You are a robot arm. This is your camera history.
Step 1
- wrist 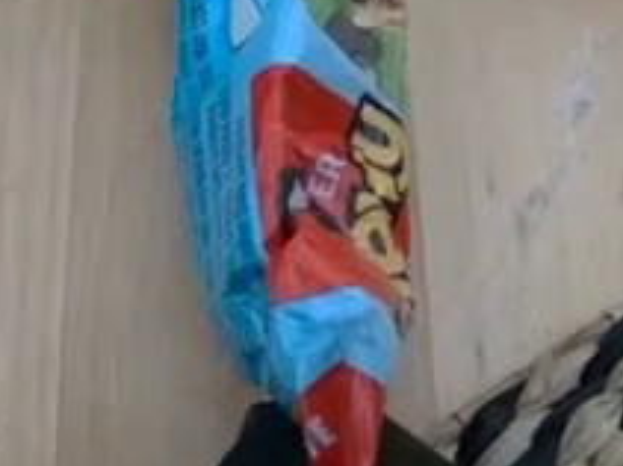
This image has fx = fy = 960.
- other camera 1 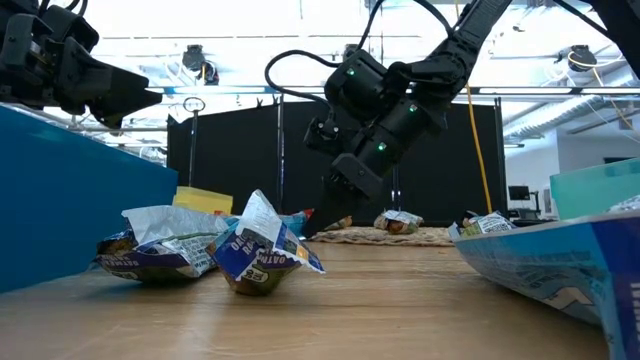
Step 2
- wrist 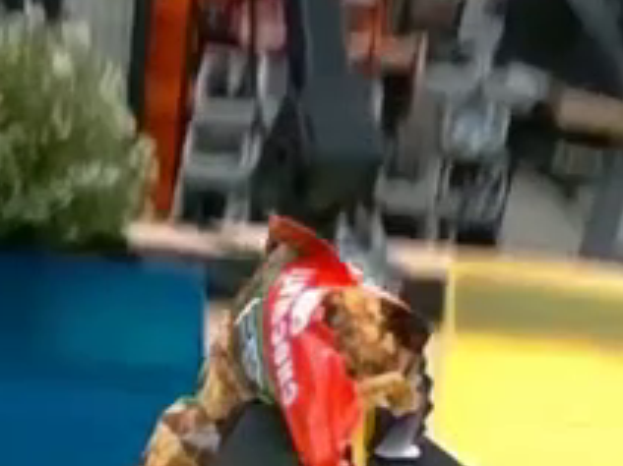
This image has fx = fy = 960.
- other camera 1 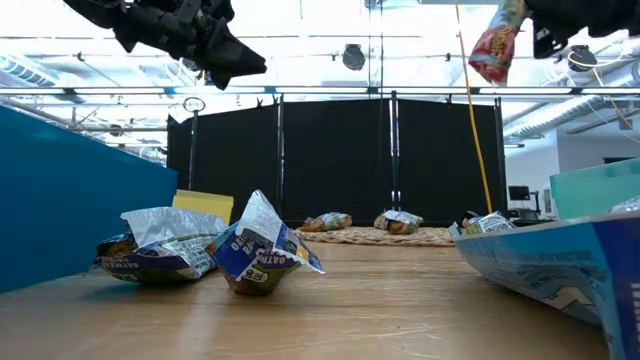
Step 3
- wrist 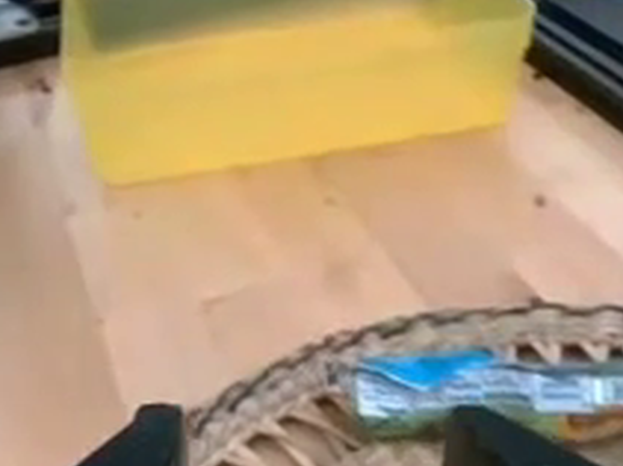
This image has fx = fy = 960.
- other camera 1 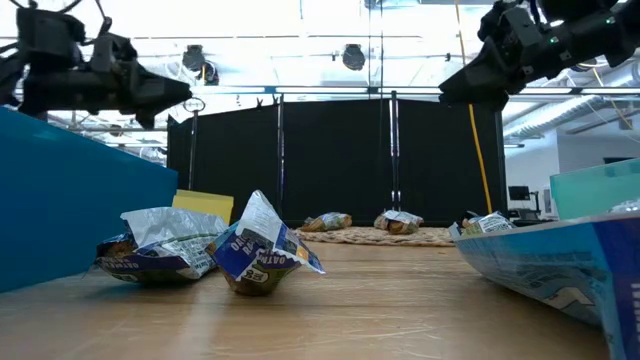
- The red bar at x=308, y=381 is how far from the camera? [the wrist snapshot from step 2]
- The red bar at x=308, y=381 appears at a camera distance of 9.4 centimeters.
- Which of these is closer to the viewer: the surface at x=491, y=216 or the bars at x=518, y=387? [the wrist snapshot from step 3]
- Weighing the surface at x=491, y=216 against the bars at x=518, y=387 for camera distance, the nearer is the bars at x=518, y=387.
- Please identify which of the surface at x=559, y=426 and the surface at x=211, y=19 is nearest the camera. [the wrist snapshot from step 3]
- Of the surface at x=559, y=426 and the surface at x=211, y=19, the shallower in depth is the surface at x=559, y=426.
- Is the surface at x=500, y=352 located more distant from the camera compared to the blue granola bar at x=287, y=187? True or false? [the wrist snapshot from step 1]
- True.
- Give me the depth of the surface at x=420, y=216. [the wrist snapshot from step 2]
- From where the picture was taken, the surface at x=420, y=216 is about 248.7 centimeters away.
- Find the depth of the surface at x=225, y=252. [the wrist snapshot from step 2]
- Measured from the camera, the surface at x=225, y=252 is 81.9 centimeters away.
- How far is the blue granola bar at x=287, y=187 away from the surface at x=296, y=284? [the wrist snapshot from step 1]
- The blue granola bar at x=287, y=187 and the surface at x=296, y=284 sit about 1.0 centimeters from each other.
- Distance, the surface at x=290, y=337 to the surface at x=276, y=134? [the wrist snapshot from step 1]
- The vector from the surface at x=290, y=337 to the surface at x=276, y=134 has a length of 2.1 centimeters.
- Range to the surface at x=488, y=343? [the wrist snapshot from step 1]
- The camera is separated from the surface at x=488, y=343 by 12.1 centimeters.
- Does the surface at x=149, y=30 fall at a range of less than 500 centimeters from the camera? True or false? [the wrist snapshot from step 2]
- True.
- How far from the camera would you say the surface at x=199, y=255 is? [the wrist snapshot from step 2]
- The camera depth at the surface at x=199, y=255 is 80.3 centimeters.
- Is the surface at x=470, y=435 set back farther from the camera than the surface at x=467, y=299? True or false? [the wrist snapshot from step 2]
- False.
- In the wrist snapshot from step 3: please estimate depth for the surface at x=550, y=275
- Along the camera's viewing axis, the surface at x=550, y=275 is 43.7 centimeters out.
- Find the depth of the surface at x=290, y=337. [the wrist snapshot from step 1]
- Measured from the camera, the surface at x=290, y=337 is 9.2 centimeters away.
